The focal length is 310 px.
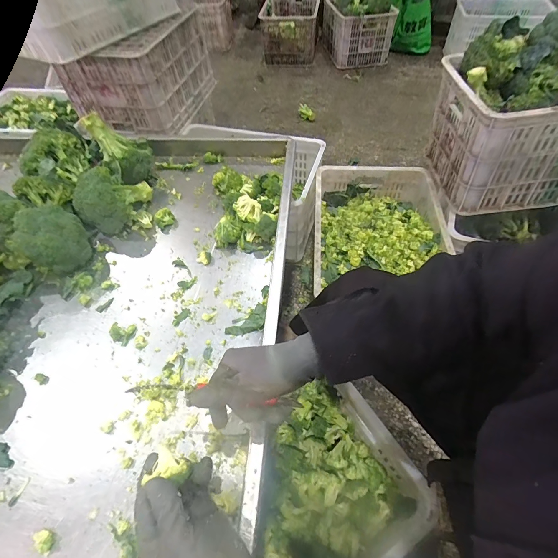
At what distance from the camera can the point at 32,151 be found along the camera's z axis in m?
0.669

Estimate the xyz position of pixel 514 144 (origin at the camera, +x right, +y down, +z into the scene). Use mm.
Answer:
(518, -294, 682)

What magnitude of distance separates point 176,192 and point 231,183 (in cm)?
14.5

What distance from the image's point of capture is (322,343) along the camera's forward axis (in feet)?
1.122

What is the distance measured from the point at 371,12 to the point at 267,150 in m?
1.304

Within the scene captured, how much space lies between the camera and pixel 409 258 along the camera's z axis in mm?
816

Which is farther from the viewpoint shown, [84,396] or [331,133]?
[331,133]

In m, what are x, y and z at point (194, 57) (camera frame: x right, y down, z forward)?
(-0.299, -0.785, 1.127)

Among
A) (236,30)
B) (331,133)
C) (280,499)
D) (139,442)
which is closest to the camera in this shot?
(139,442)

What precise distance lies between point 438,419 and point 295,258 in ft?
2.493

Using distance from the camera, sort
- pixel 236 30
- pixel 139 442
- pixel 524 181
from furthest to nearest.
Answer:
pixel 236 30 → pixel 524 181 → pixel 139 442

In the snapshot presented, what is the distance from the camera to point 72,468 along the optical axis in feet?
1.427

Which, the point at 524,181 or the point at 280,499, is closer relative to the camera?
the point at 280,499

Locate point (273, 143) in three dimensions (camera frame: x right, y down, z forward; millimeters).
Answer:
(-13, -340, 793)

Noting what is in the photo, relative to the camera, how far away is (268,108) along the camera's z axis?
165.6 cm

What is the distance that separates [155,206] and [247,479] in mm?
604

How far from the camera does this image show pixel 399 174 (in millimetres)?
993

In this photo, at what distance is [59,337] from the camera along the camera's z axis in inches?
21.81

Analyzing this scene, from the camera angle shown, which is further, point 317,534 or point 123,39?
point 123,39

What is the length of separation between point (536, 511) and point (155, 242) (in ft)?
2.238

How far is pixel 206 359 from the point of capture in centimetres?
51.7

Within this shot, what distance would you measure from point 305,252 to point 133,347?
71.1cm

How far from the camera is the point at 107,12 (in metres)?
0.884
